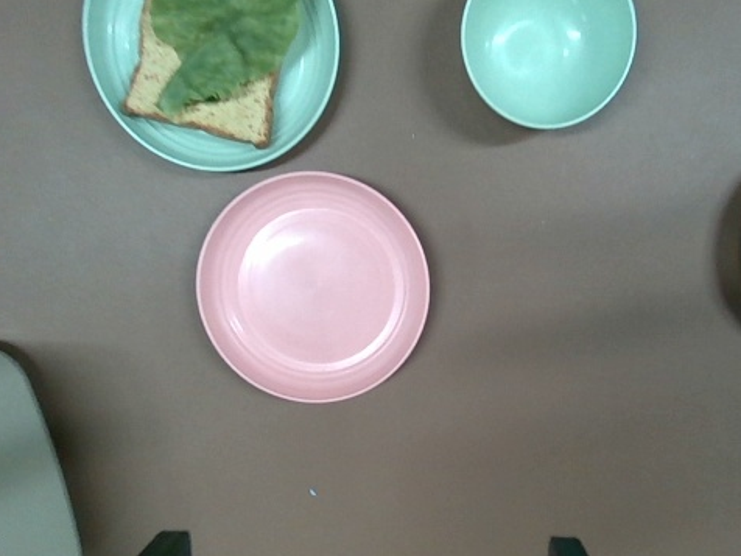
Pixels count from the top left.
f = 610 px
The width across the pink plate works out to 20 centimetres.
